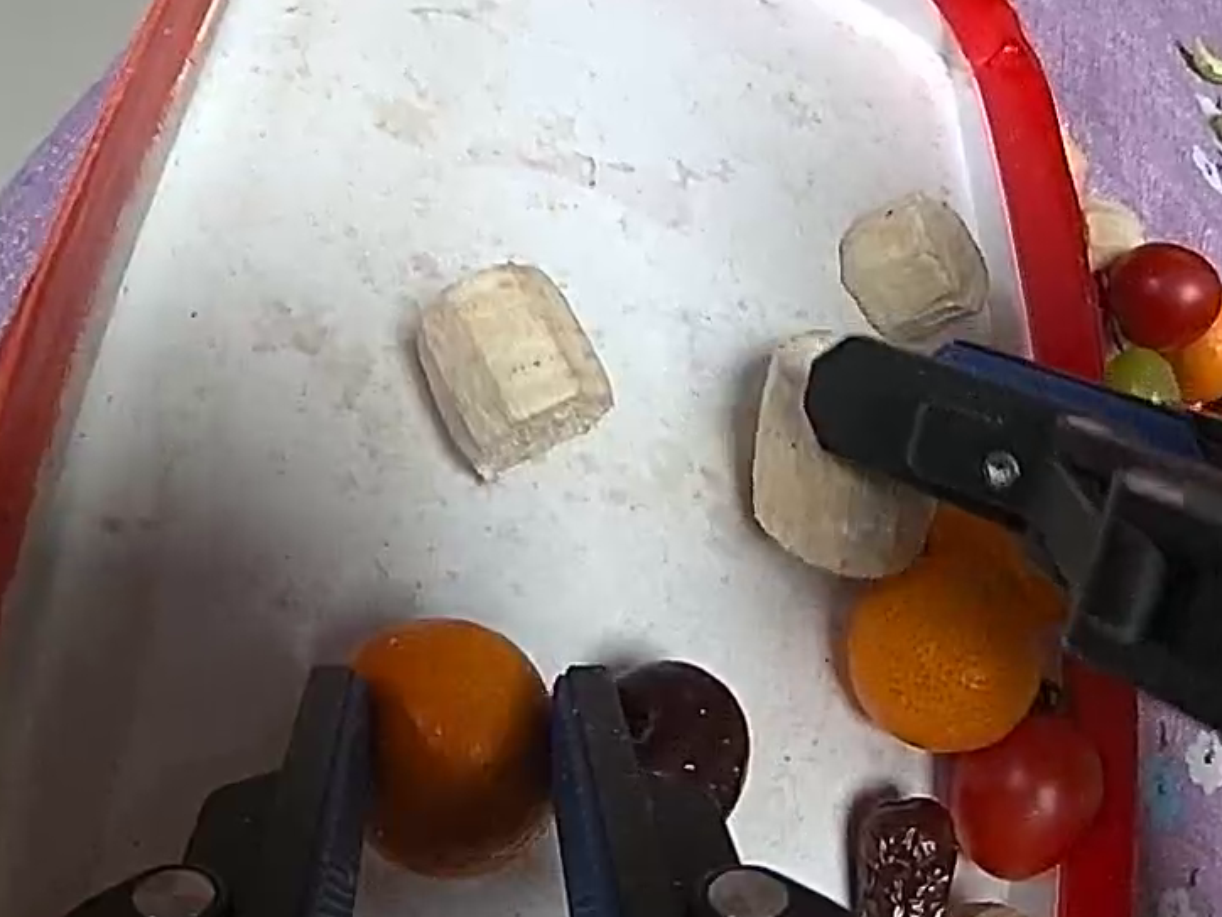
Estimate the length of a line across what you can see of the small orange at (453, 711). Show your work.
Real span ≈ 3.2 cm
Endpoints: (441, 620), (475, 868)
Span in pixels = √((475 - 441)² + (868 - 620)²) = 250 px
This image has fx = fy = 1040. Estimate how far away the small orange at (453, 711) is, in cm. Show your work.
Depth = focal length × real span / span in pixels = 1040 × 3.2 / 250 = 13.3 cm
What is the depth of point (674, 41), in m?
0.223
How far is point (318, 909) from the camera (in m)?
0.081
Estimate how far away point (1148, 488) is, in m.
0.082
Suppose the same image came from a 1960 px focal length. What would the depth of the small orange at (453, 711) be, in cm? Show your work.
Depth = focal length × real span / span in pixels = 1960 × 3.2 / 250 = 25.1 cm
